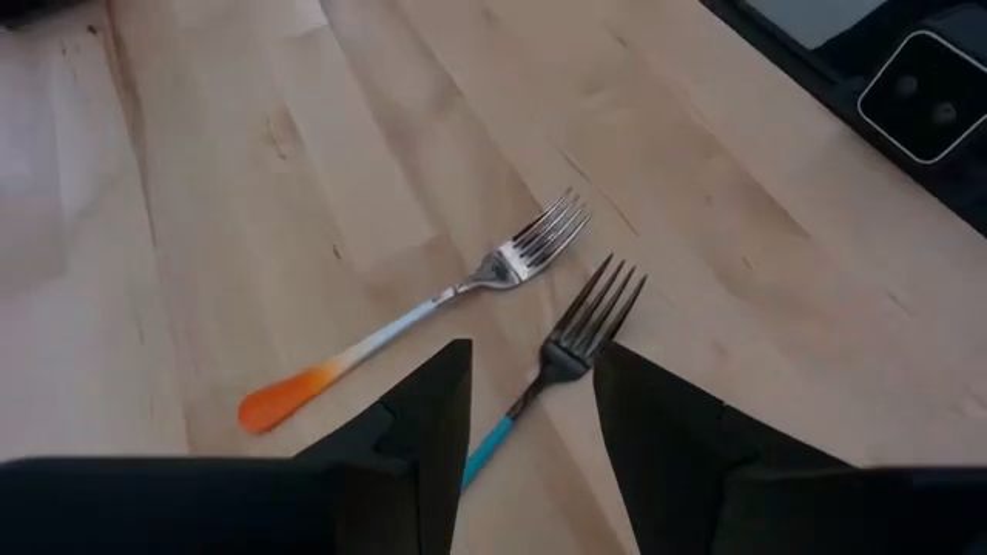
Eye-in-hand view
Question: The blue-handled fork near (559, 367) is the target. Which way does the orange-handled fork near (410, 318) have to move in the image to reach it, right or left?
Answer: Right

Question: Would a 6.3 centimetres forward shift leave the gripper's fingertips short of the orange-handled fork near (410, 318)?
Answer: Yes

